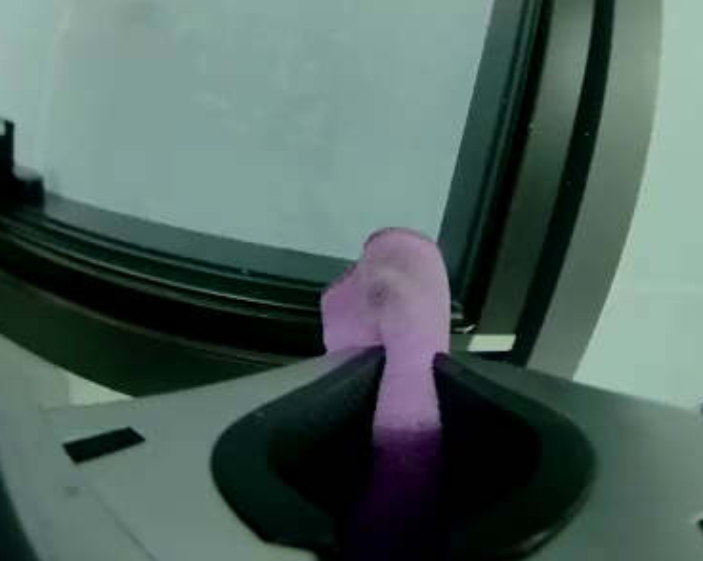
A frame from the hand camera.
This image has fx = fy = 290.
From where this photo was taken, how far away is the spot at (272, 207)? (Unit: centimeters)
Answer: about 23.2cm
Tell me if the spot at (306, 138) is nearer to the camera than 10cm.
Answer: no
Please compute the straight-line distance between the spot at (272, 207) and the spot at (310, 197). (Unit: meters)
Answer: about 0.032m
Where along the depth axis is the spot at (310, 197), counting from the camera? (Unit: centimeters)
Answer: about 22.9cm
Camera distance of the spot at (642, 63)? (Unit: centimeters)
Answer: about 9.3cm
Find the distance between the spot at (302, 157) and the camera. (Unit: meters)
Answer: about 0.215m
